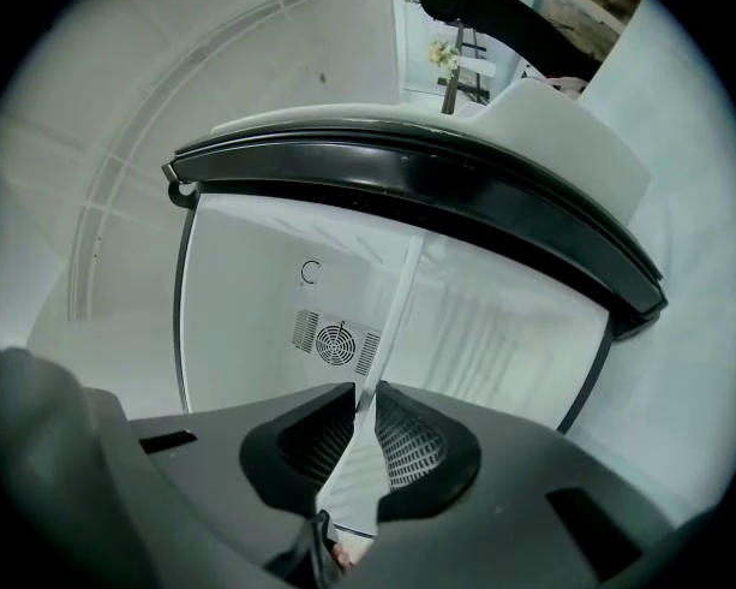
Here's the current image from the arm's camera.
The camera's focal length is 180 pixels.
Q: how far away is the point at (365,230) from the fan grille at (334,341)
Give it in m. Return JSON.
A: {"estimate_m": 0.269}
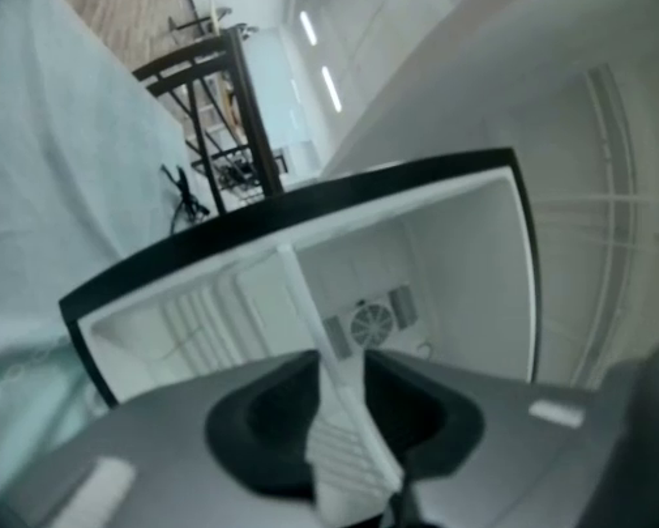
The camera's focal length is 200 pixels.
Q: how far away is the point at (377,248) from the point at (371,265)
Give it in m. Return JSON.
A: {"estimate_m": 0.033}
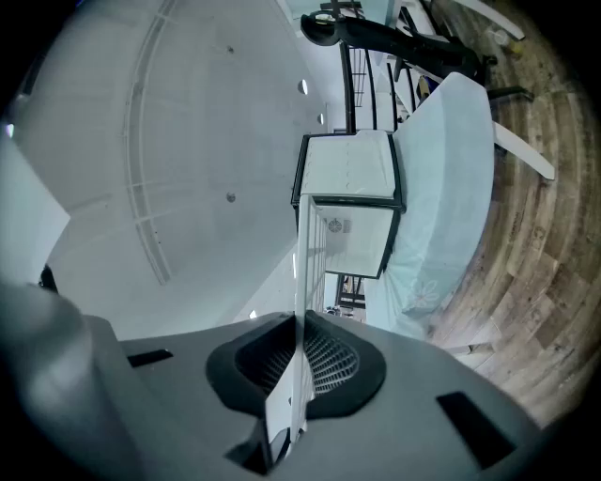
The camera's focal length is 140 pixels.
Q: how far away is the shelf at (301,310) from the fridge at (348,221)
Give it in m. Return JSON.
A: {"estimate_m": 0.789}
